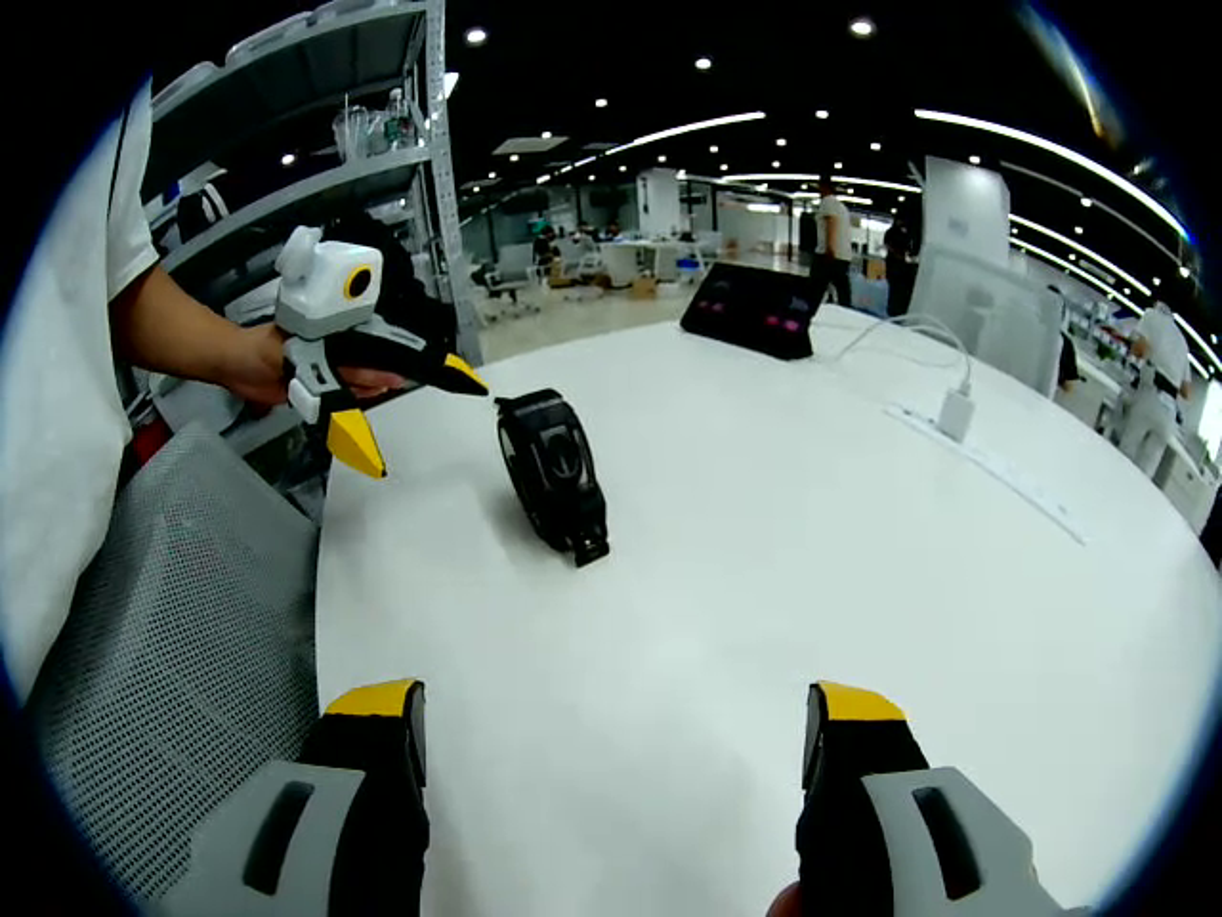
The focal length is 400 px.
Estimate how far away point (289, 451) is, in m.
1.212
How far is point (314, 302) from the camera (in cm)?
19.2
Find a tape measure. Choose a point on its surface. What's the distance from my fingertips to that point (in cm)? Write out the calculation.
Where the fingertips would meet: pixel (627, 669), depth ≈ 12.5 cm
Tape measure: pixel (552, 469), depth ≈ 23.2 cm
Ahead = object depth - fingertip depth = 23.2 - 12.5 = 10.7 cm
Right of the fingertips ≈ -4.0 cm
Down from the fingertips ≈ -7.1 cm
Distance = √(ahead² + right² + down²) = √(10.7² + (-4.0)² + (-7.1)²) = 13.4 cm
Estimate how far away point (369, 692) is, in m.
0.091
